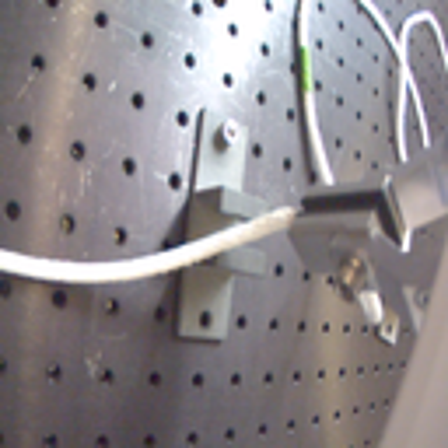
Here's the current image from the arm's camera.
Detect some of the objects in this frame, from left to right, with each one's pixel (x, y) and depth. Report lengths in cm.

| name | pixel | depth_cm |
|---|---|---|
| white cable | [50, 271] | 13.2 |
| gray metal bracket | [218, 201] | 15.9 |
| silver metal screw | [229, 134] | 18.8 |
| gray metal connector block | [239, 204] | 16.3 |
| gray metal connector block | [239, 260] | 16.3 |
| white cable | [320, 159] | 22.9 |
| white cable | [376, 15] | 28.4 |
| gray metal bracket | [390, 323] | 28.4 |
| white cable | [428, 19] | 36.0 |

